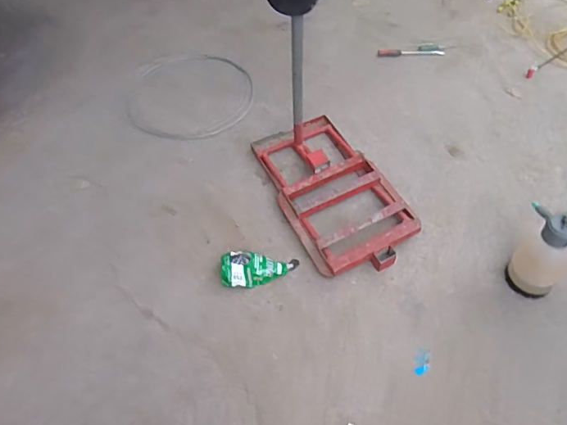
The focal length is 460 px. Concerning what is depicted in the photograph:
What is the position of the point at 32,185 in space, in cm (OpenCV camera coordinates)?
(-80.3, -9.2, 156.8)

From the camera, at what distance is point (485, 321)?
1.196 meters

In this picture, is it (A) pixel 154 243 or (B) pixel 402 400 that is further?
(A) pixel 154 243

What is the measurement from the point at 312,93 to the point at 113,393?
116.4 cm

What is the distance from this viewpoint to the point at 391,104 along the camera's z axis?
1708 mm

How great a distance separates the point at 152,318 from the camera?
126.8cm

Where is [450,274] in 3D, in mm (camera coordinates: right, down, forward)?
(477, 177, 1284)

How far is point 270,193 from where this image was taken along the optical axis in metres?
1.476

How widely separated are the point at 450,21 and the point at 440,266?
120.7 centimetres

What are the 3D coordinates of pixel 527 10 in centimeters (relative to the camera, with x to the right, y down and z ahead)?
(110.0, -91.3, 192.6)

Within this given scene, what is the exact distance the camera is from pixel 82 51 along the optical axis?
73.78 inches

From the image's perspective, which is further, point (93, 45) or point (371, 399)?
point (93, 45)

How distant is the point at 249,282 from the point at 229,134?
0.589m

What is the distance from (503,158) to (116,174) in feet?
4.307

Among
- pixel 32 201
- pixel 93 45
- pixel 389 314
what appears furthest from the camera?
pixel 93 45

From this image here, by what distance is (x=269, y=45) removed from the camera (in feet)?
6.340

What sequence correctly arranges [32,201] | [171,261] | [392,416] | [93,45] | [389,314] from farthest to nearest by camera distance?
[93,45] > [32,201] > [171,261] > [389,314] > [392,416]

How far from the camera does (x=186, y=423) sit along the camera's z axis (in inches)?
44.09

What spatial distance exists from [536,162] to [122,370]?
1.391m

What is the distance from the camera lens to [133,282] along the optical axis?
1350mm

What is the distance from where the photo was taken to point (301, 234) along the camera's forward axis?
136.6 centimetres

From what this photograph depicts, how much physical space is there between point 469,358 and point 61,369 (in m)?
1.003

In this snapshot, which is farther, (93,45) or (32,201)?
(93,45)
